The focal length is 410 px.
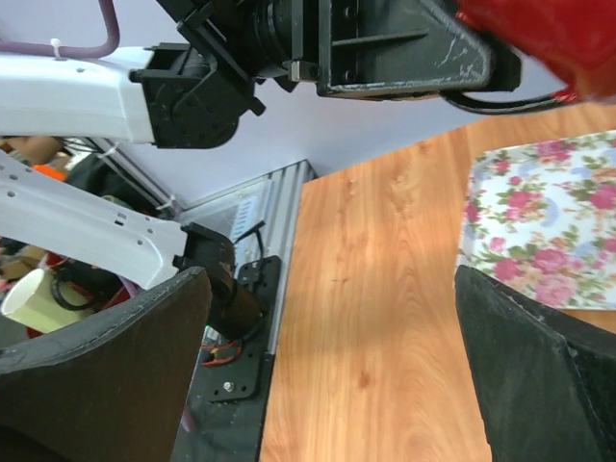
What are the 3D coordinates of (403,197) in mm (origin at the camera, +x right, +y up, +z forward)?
(128, 44, 543)

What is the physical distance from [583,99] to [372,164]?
1.605 ft

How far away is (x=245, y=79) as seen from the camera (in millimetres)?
293

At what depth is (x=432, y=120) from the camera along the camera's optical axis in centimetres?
63.1

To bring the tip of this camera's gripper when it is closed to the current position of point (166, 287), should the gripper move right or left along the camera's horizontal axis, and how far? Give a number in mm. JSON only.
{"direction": "left", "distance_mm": 44}

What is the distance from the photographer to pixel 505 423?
0.103 meters

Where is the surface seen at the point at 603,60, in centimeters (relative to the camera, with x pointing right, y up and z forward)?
(8.6, 5.0, 11.4)

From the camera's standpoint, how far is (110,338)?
88 millimetres

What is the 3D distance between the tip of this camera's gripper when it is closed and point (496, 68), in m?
0.111

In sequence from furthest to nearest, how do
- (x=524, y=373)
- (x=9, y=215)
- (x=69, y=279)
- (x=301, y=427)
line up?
(x=69, y=279), (x=301, y=427), (x=9, y=215), (x=524, y=373)

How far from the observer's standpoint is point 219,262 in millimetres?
456

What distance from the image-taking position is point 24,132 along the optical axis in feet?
1.049

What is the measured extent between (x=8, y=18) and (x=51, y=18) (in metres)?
0.061

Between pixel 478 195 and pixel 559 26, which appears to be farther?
pixel 478 195

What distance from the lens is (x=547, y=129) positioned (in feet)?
1.597

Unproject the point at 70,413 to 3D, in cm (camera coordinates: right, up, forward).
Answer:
(-4.1, -3.2, 7.5)

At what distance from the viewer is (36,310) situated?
658 mm

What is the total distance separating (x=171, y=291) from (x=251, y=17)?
20.9cm

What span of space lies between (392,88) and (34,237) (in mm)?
355

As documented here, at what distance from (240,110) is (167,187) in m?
0.559

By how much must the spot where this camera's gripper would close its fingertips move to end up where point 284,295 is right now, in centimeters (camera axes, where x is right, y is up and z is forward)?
(-3.3, -6.7, 39.9)

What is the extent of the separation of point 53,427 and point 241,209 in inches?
26.27

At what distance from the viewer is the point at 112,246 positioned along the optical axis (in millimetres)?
407

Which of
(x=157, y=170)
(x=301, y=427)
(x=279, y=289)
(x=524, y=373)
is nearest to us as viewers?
(x=524, y=373)

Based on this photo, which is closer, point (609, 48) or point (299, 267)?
point (609, 48)

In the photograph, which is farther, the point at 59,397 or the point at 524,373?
the point at 524,373

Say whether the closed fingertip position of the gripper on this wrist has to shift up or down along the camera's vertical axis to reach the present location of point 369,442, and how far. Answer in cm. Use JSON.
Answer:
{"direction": "down", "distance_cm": 17.4}
